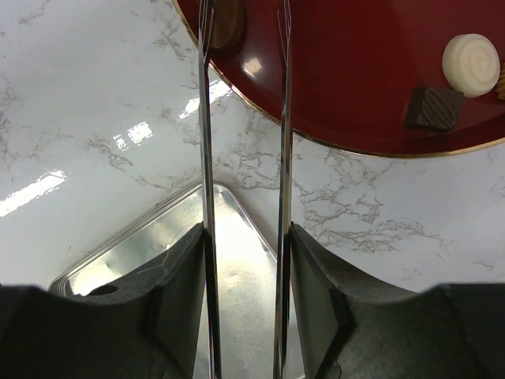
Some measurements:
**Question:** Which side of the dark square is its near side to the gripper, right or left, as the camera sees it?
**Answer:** left

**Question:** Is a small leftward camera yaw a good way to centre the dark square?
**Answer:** no

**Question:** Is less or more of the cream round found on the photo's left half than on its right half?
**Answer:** less

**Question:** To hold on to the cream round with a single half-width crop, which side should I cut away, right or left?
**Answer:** left

